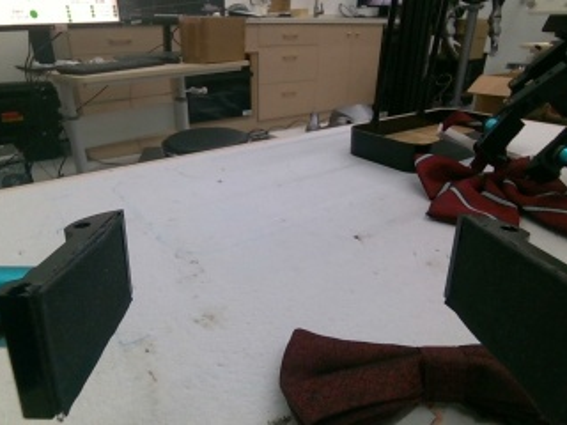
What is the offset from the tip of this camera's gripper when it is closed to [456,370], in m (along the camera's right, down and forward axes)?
(0.065, 0.052, 0.036)

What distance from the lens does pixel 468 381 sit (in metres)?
0.150

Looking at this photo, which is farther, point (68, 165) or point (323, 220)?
point (68, 165)

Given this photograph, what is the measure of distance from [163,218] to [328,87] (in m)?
3.259

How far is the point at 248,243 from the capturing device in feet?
0.879

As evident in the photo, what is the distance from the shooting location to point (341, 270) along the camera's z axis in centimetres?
24.1

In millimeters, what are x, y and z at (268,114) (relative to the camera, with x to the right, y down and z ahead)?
(-126, -785, 3072)

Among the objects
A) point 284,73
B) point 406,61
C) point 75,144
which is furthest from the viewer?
point 284,73

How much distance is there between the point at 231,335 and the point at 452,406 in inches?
3.86

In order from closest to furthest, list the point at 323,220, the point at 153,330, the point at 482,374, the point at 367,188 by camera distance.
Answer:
the point at 482,374
the point at 153,330
the point at 323,220
the point at 367,188

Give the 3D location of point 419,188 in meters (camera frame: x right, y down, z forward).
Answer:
(0.123, -0.022, 0.363)

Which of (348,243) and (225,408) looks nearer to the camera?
(225,408)

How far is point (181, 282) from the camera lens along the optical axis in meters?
0.225

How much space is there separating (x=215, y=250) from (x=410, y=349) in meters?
0.142

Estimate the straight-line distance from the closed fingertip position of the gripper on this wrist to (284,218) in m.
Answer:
0.189

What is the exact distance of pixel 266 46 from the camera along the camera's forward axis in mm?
2849

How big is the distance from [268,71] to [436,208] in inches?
112.09

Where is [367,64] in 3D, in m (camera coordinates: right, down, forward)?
(0.741, -1.320, 3.497)

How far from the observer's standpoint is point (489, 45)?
2.992 m

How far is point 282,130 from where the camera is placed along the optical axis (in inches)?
122.38

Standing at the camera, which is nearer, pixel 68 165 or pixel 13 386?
pixel 13 386

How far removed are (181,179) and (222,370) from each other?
24.4 cm

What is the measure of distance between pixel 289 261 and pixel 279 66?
296.1 cm

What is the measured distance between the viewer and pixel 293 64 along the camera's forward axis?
9.985 ft

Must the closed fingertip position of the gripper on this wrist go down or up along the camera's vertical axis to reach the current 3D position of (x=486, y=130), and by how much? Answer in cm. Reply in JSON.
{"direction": "up", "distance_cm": 8.2}

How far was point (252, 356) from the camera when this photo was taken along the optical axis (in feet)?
0.575

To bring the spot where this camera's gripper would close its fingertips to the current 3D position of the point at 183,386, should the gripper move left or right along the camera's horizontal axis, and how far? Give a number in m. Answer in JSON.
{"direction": "left", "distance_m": 0.042}
